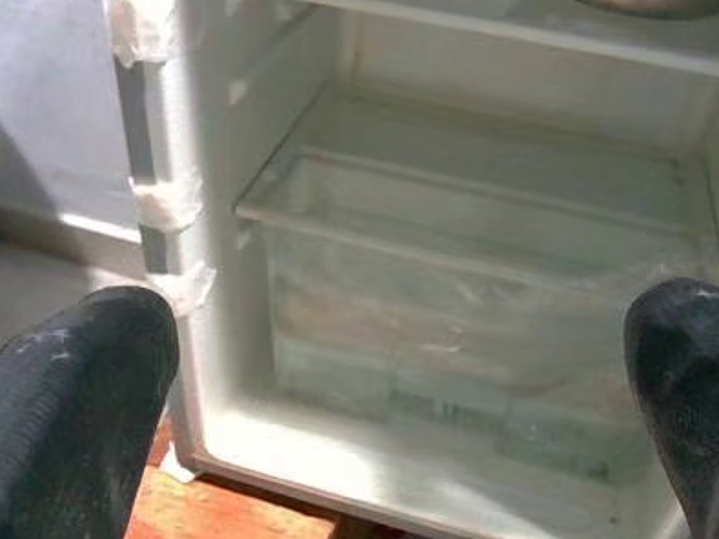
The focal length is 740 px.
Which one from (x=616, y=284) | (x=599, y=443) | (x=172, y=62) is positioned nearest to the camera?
(x=172, y=62)

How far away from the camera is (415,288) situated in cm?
58.6

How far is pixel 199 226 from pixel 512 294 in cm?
23.8

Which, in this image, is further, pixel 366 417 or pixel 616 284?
pixel 366 417

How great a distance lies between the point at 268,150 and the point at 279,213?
0.228 ft

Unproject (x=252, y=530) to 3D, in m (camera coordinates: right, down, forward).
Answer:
(-0.096, 0.233, 0.656)

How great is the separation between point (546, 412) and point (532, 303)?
4.99 inches

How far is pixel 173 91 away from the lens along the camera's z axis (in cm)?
44.3

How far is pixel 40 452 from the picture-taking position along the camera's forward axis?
62mm

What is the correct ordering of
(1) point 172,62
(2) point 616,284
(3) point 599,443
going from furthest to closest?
(3) point 599,443 > (2) point 616,284 > (1) point 172,62

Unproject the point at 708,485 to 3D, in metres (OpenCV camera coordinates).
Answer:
(0.038, 0.024, 0.080)

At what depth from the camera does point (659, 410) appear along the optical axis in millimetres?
91

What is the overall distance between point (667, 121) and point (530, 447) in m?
0.331

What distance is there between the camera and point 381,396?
2.241 ft

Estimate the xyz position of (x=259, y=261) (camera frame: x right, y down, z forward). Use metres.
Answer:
(-0.086, -0.007, 0.630)

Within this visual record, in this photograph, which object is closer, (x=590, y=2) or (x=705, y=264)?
(x=590, y=2)

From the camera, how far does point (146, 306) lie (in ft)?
0.307

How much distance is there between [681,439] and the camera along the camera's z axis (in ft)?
0.283

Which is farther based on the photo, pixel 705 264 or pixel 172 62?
pixel 705 264

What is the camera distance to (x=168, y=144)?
1.500 ft

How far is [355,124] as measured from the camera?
0.715 meters

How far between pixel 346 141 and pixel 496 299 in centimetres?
22.3

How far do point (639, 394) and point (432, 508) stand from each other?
574mm
